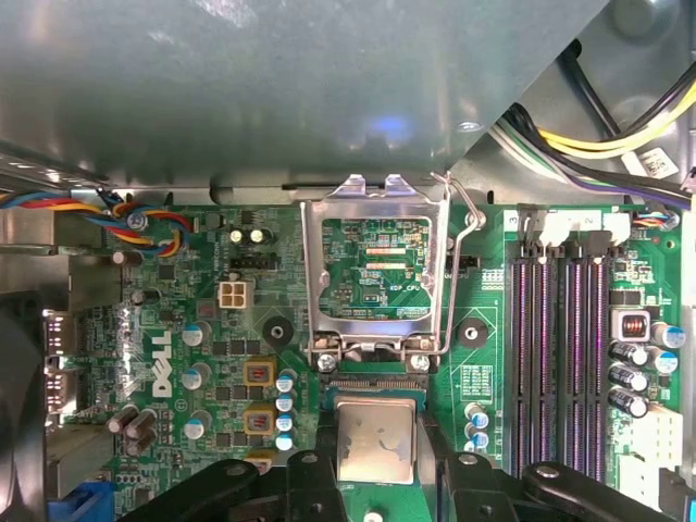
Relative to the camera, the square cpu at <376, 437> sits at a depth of 15.8 cm.
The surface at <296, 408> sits 16.6 cm from the camera.
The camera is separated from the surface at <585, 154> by 13.8 cm.
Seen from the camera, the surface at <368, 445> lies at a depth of 15.8 cm.
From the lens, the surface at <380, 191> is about 13.8 cm away.
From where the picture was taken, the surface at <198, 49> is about 6.2 cm away.
